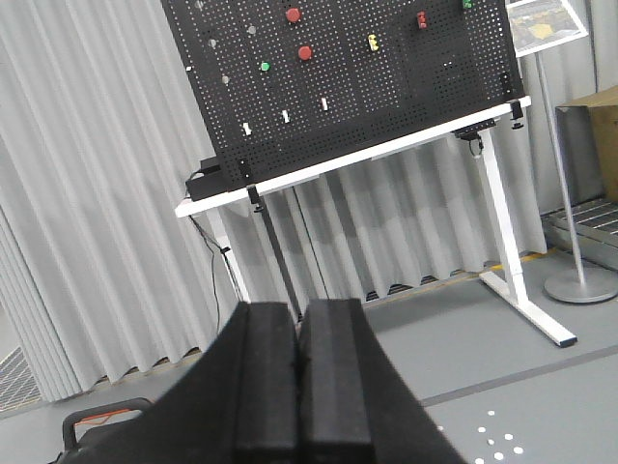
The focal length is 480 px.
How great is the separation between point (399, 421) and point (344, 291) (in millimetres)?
2292

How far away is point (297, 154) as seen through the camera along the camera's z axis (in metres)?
1.505

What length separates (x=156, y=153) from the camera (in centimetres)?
221.1

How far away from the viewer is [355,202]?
2.219 metres

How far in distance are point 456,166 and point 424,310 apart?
26.84 inches

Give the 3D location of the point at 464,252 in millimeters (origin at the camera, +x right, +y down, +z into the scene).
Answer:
(806, 204, 2310)

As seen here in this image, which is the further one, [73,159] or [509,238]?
[73,159]

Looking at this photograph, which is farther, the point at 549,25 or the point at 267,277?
the point at 267,277

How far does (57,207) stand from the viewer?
2.240 meters

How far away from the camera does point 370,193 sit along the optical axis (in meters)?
2.260

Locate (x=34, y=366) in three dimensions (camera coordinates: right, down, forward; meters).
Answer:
(-1.261, 0.747, 2.293)

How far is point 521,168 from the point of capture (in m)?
2.216

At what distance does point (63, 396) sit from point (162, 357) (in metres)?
0.495

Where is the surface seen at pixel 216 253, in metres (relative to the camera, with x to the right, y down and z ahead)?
(-0.396, 0.210, 2.317)

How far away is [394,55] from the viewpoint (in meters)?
1.463

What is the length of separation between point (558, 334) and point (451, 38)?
1061 mm

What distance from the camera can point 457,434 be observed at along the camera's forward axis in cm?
139.0

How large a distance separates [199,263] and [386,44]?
137.1 centimetres

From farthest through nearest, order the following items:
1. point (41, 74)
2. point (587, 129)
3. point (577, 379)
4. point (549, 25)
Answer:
point (587, 129) → point (41, 74) → point (549, 25) → point (577, 379)

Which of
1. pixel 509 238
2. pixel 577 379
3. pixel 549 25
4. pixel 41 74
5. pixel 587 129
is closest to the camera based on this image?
pixel 577 379

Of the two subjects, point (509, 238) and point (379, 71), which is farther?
point (509, 238)

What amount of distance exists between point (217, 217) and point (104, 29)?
3.446 ft

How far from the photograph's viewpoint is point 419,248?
91.98 inches
